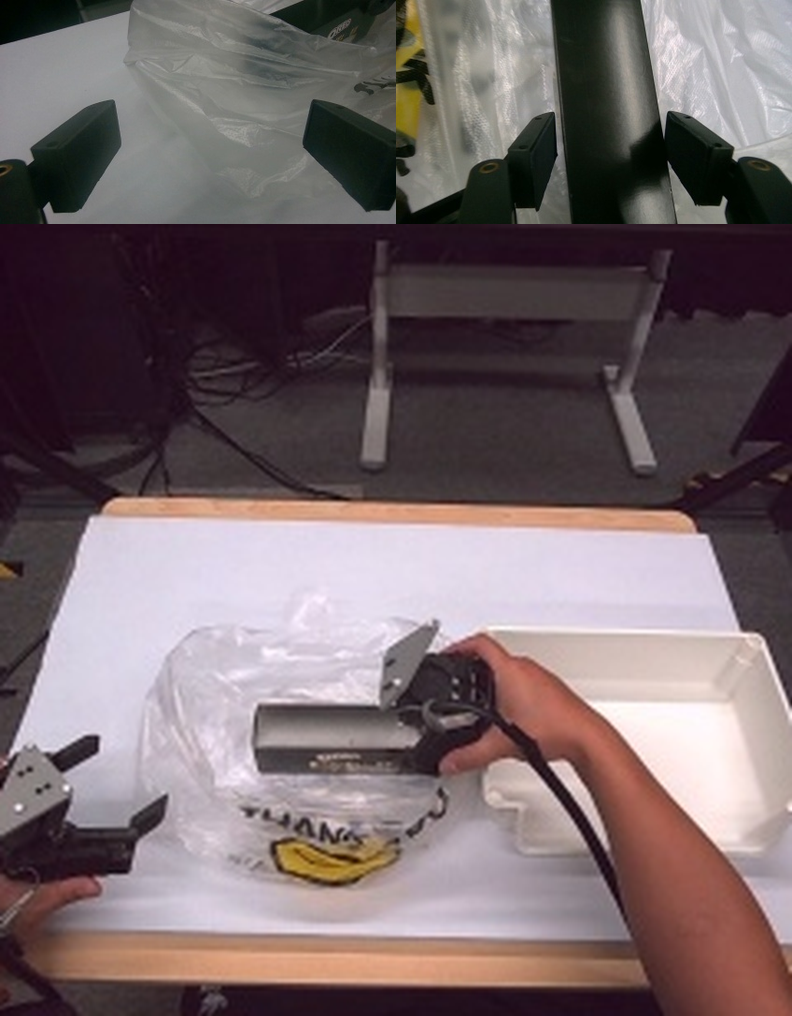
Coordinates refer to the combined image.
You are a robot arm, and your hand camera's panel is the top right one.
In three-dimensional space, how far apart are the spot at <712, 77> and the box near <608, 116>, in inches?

4.0in

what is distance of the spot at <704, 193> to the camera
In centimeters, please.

6.7cm

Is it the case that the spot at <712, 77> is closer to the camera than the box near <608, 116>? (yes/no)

no

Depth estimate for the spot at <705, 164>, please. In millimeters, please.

64mm

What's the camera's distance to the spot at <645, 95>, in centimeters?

8.5cm

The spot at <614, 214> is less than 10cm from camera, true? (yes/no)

yes

